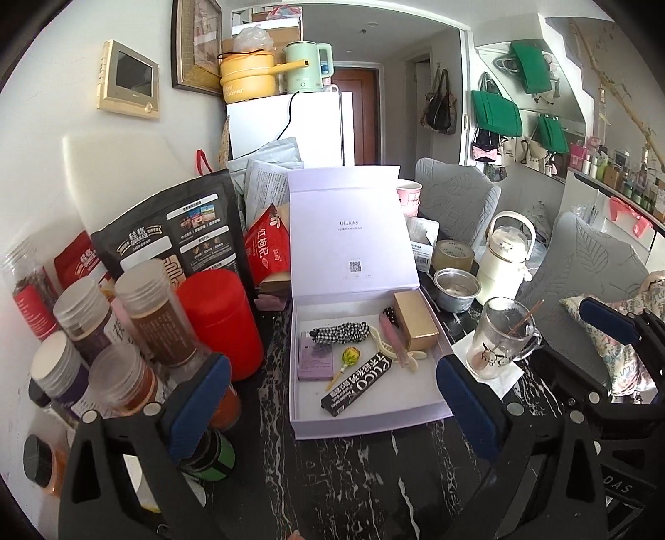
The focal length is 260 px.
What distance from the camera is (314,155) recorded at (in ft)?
3.166

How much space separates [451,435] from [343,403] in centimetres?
15.7

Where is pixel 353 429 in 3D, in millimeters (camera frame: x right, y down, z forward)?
(27, 181, 273)

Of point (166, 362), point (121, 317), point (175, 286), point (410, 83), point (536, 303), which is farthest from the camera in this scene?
point (410, 83)

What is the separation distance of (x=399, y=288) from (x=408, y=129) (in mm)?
3088

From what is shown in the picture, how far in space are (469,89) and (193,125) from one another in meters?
1.886

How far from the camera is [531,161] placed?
1623 mm

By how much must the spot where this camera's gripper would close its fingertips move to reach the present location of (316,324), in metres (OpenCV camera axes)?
(-0.025, 0.043, 0.318)

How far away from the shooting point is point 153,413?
0.061 metres

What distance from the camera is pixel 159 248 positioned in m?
0.310

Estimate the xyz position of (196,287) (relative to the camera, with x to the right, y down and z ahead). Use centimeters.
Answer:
(-17.6, 0.8, 30.2)

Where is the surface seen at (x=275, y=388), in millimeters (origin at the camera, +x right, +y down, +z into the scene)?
(-83, 160, 348)

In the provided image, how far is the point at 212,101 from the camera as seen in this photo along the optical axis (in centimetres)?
79.9

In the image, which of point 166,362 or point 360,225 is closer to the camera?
point 166,362

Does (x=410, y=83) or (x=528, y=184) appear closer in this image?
(x=528, y=184)

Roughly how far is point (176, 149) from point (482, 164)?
2.090 metres

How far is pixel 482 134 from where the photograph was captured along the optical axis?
1469mm

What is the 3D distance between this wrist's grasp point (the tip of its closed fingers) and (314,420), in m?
0.170

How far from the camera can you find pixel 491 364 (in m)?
0.297

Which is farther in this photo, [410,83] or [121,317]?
[410,83]

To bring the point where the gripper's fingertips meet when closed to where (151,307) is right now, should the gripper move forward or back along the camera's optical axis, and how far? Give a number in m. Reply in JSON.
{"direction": "forward", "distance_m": 0.060}

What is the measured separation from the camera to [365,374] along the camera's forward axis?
0.337 metres

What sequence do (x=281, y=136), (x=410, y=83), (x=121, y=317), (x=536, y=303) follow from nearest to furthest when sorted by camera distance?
1. (x=121, y=317)
2. (x=536, y=303)
3. (x=281, y=136)
4. (x=410, y=83)

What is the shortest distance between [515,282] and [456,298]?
0.433 ft

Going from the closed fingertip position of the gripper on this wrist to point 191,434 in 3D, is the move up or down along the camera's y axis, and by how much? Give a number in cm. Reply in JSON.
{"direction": "down", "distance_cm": 2.0}

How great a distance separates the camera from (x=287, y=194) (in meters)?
0.542

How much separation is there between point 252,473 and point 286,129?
1.054 meters
